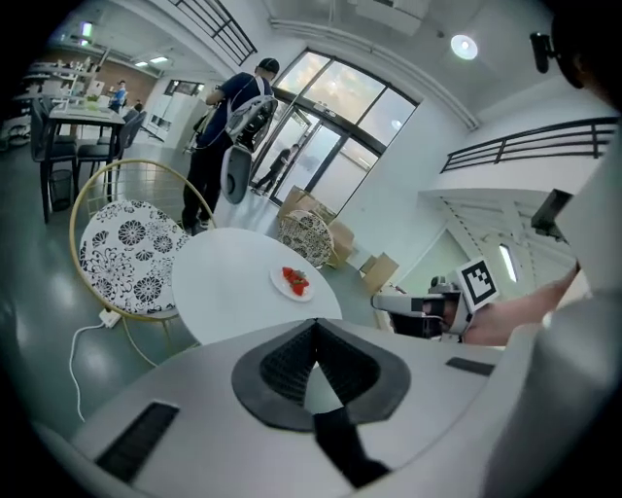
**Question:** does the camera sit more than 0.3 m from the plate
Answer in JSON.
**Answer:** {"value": true}

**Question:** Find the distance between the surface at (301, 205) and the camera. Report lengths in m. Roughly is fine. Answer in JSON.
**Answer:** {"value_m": 2.7}

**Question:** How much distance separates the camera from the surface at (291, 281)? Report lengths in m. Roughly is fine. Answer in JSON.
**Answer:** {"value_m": 0.4}

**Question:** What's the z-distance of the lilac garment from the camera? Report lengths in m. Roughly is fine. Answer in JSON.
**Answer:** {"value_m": null}

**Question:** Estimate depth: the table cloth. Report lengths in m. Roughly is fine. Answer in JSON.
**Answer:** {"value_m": null}

